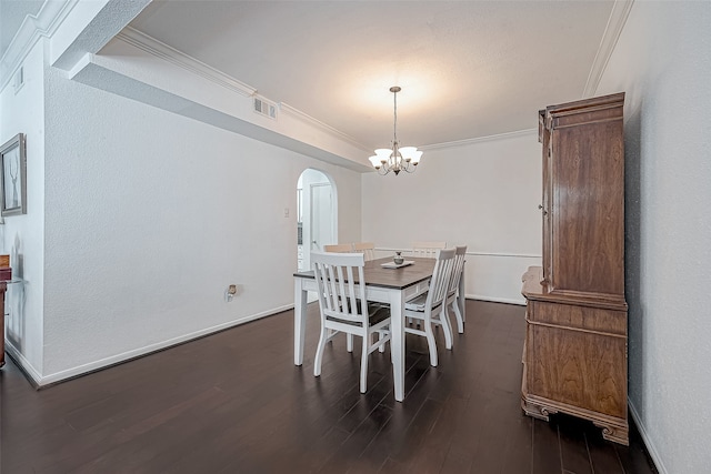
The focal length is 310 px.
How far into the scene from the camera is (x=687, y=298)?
124cm

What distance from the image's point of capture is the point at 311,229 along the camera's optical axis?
5.91 meters

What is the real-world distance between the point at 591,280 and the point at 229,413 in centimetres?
226

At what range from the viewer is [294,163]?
438cm

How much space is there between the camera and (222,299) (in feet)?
11.3

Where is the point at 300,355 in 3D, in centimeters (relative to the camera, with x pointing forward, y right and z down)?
(259, -46, 99)

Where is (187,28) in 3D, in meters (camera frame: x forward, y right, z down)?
(2.19, -1.18, -1.47)

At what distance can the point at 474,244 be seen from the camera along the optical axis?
487 cm

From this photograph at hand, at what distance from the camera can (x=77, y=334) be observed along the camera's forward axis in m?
2.39

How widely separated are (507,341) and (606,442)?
1.48 meters

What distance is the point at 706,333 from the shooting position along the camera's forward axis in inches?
43.5

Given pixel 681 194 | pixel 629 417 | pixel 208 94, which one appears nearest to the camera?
pixel 681 194

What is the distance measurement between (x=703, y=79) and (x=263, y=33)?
2.40 meters

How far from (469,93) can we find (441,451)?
3.13m

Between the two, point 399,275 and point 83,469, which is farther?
point 399,275

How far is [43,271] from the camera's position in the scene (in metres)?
2.24

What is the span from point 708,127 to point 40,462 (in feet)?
10.5

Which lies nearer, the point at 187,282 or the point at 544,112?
the point at 544,112

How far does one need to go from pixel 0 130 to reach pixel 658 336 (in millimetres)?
5243

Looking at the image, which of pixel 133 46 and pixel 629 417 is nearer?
pixel 629 417

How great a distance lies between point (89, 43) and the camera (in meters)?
2.01

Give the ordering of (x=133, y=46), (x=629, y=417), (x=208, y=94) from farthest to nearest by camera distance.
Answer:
(x=208, y=94), (x=133, y=46), (x=629, y=417)

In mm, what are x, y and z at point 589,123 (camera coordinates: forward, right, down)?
(1737, 1309, -634)
